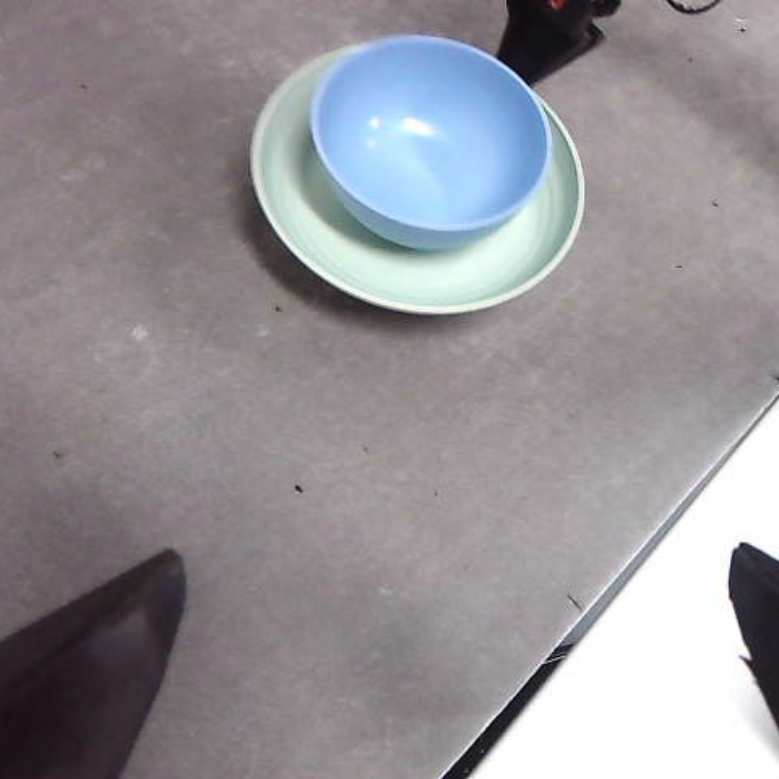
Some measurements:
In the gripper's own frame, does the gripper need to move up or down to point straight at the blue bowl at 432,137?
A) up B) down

A)

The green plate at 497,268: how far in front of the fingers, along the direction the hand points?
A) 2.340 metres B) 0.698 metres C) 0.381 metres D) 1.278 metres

C)

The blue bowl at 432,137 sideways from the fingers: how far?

Left: 0.020 metres

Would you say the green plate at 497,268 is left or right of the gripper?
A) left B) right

B)

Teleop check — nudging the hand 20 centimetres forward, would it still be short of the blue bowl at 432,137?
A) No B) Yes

B)

